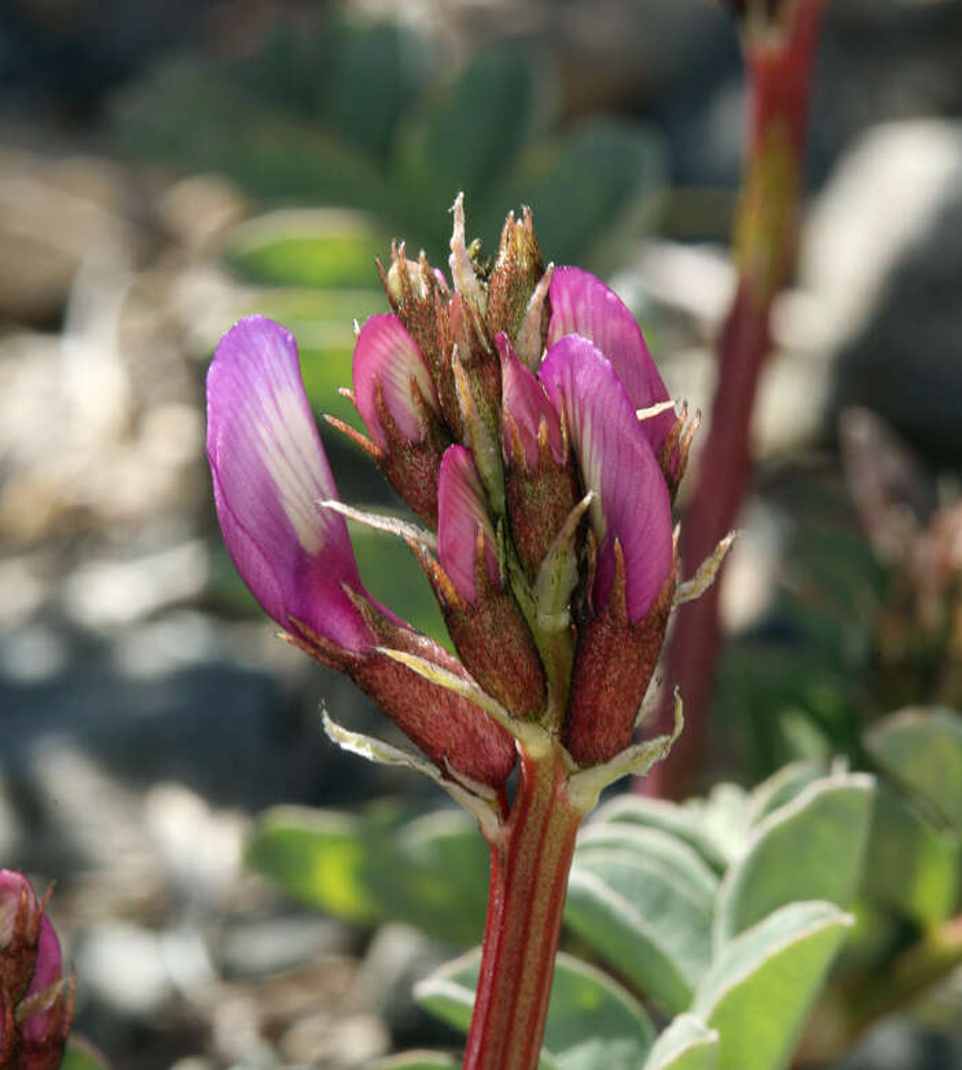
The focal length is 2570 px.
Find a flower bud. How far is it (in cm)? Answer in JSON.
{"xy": [481, 592], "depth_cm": 10.9}
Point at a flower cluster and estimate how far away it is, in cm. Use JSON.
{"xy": [484, 491], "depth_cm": 11.0}
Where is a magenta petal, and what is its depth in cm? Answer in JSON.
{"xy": [276, 484], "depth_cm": 11.2}
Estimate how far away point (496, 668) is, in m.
0.11
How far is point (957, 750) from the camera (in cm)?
15.2
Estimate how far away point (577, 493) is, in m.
0.11
